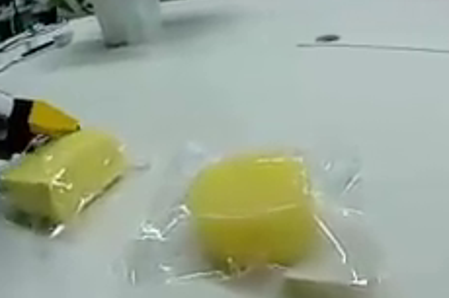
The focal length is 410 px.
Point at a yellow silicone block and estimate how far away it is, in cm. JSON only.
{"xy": [248, 203], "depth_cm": 23.0}
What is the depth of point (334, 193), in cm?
28.9
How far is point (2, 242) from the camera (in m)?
0.295
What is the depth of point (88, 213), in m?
0.313
